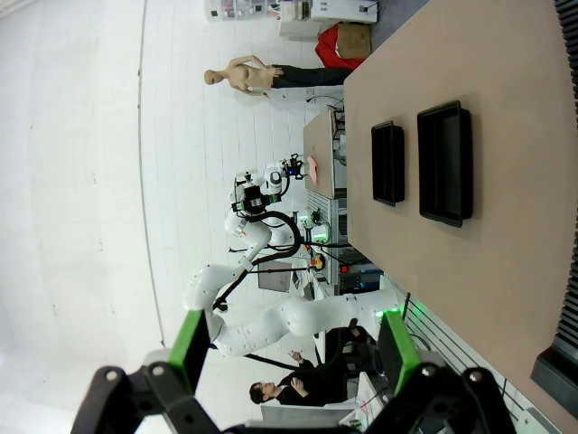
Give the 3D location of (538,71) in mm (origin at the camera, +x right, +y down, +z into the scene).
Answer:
(284, -176, 268)

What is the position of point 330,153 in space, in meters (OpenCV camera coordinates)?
(0.240, -0.457, 2.052)

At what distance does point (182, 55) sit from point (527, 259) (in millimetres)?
3735

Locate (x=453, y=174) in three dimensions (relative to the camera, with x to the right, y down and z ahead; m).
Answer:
(0.262, -0.082, 0.482)

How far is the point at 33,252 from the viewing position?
3.021m

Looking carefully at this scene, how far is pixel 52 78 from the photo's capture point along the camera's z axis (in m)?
2.796

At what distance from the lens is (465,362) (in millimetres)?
650

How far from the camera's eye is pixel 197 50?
10.433 ft

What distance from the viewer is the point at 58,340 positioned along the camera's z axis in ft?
10.522

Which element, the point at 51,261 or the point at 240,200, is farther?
the point at 51,261

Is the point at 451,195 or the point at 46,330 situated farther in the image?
the point at 46,330

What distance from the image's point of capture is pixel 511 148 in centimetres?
34.4

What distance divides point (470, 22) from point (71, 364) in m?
4.778

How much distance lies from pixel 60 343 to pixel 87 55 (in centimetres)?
352.1

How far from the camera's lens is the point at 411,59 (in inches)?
22.69

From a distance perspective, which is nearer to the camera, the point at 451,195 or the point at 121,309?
the point at 451,195

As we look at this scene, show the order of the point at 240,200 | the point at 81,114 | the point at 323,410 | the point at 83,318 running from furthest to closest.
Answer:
the point at 83,318, the point at 81,114, the point at 323,410, the point at 240,200

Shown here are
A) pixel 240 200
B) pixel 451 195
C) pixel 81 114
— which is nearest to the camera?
pixel 451 195

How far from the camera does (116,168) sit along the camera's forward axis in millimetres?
3158

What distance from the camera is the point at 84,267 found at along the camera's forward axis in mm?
3202

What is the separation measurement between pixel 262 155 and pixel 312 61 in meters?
1.291

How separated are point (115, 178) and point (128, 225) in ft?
1.769

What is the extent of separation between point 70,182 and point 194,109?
163.2cm
